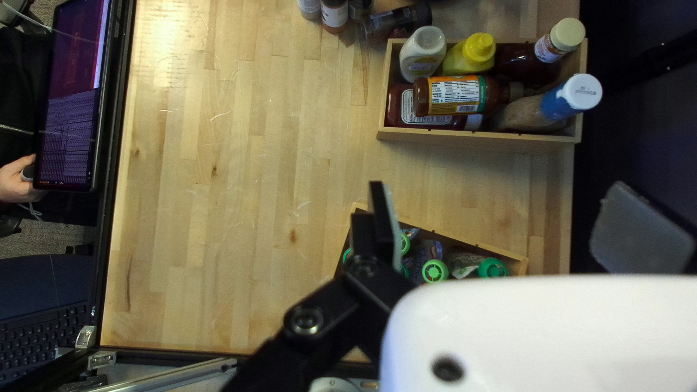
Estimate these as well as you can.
Prompt: Grasp planning: width of the white cap at pixel [582, 90], in centimetres? Answer in a sentence.
Response: To fit around the white cap at pixel [582, 90], the fingers should spread 4.3 cm.

Prompt: I want to know how far the black keyboard at pixel [42, 331] is from the white cap at pixel [582, 90]. Report lengths in centimetres. Answer in a sentence.
Response: The Euclidean distance from the black keyboard at pixel [42, 331] to the white cap at pixel [582, 90] measures 105.7 cm.

Prompt: Is the black keyboard at pixel [42, 331] or the white cap at pixel [582, 90] the nearer one? Answer in a sentence.
Response: Of the white cap at pixel [582, 90] and the black keyboard at pixel [42, 331], the one nearer the lens is the white cap.

